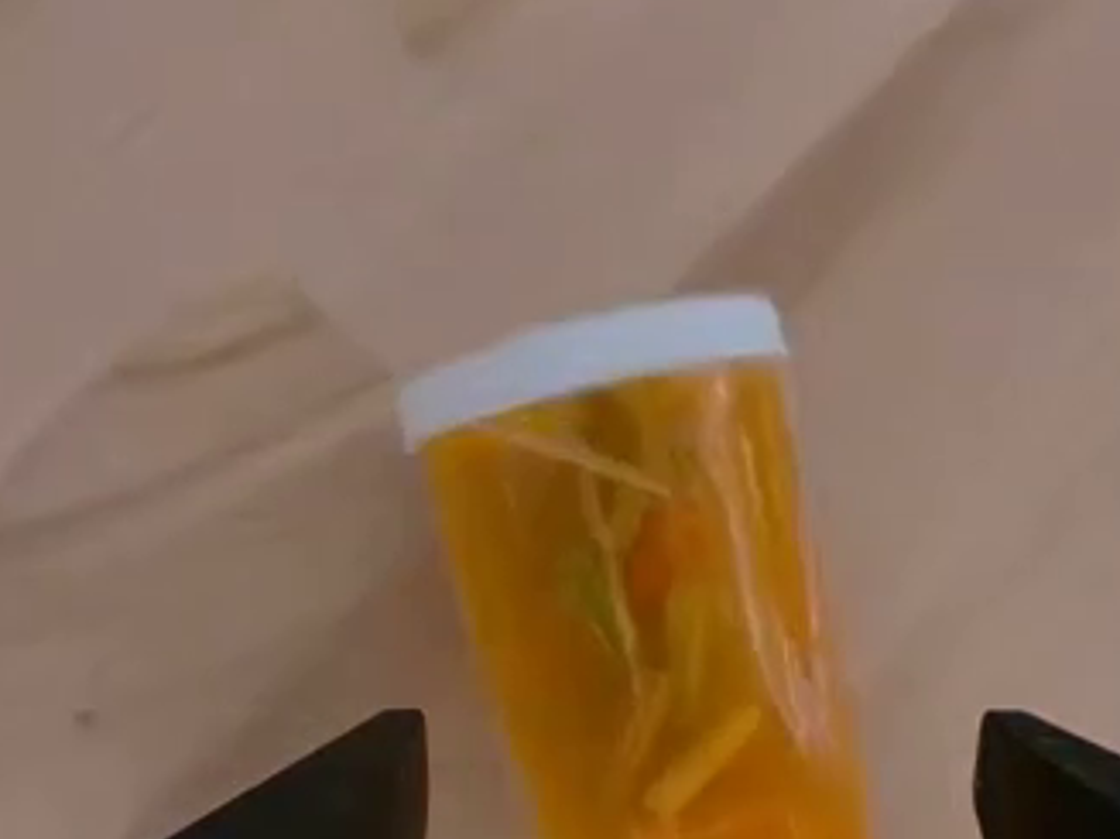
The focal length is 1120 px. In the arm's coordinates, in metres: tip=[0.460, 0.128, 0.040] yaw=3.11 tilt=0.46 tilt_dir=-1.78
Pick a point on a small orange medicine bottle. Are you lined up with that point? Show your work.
Small orange medicine bottle: at (638, 666)
Going straight down, the gripper lands at: (707, 748)
Error right in the picture: about -0.007 m
Error up in the picture: about 0.008 m
Picture right, in the arm's axes = (cos(yaw), sin(yaw)) = (cos(3.11), sin(3.11)) = (-1.000, 0.032)
Picture up, in the arm's axes = (-sin(yaw), cos(yaw)) = (-0.032, -1.000)
Move = error right * picture right + error up * picture up = -0.007 * (-1.000, 0.032) + 0.008 * (-0.032, -1.000) = (0.007, -0.008) m
Target = tip + move = (0.460, 0.128) + (0.007, -0.008) = (0.467, 0.120) m
Length of the move = sqrt(0.007^2 + (-0.008)^2) = 0.011 m
Lined up (within 0.02 m)? 0.011 < 0.02, so yes
